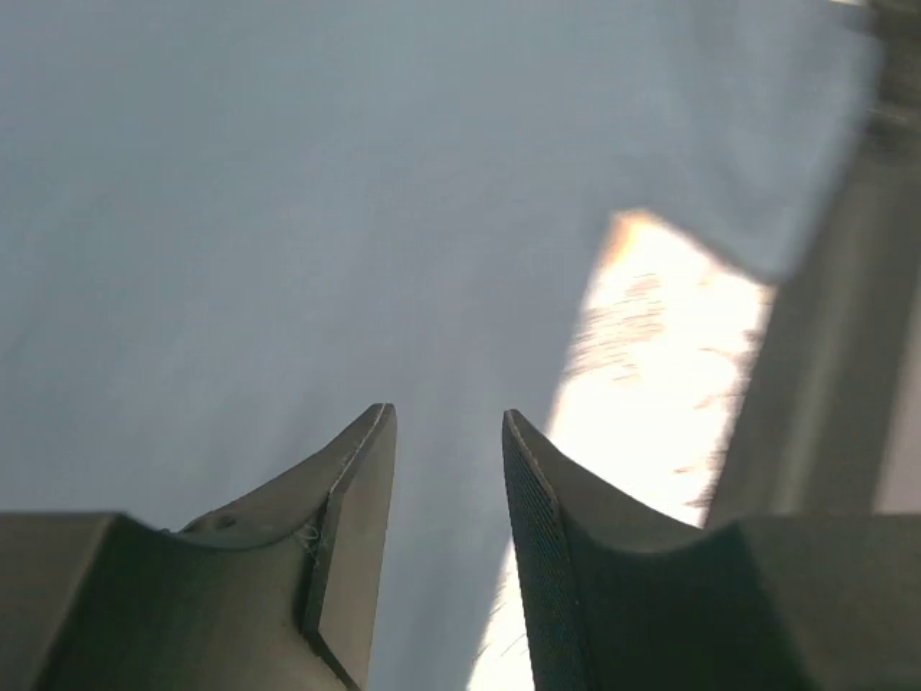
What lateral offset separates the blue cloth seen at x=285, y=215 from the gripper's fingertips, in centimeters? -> 7.8 to the left
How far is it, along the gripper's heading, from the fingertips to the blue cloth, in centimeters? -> 14.0
